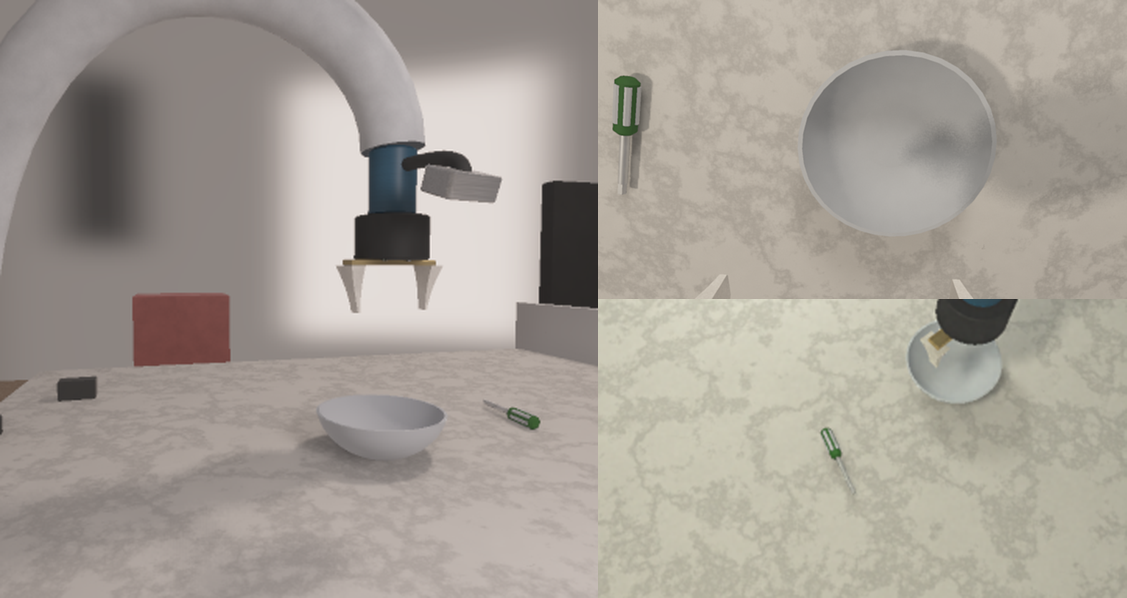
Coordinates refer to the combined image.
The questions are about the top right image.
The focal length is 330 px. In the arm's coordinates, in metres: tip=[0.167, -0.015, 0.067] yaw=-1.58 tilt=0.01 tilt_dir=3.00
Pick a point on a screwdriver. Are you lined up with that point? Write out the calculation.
Screwdriver: at (625, 121)
Spot straight below the gripper: (853, 161)
Error right in the picture ≈ -0.168 m
Error up in the picture ≈ 0.033 m
Picture right, in the arm's axes = (cos(yaw), sin(yaw)) = (cos(-1.58), sin(-1.58)) = (-0.009, -1.000)
Picture up, in the arm's axes = (-sin(yaw), cos(yaw)) = (1.000, -0.009)
Move = error right × picture right + error up × picture up = -0.168 × (-0.009, -1.000) + 0.033 × (1.000, -0.009) = (0.035, 0.168) m
New position = tip + move = (0.167, -0.015) + (0.035, 0.168) = (0.202, 0.153) m
Distance to move = √(0.035² + 0.168²) = 0.172 m
Lined up (within 0.02 m)? 0.172 ≥ 0.02, so no
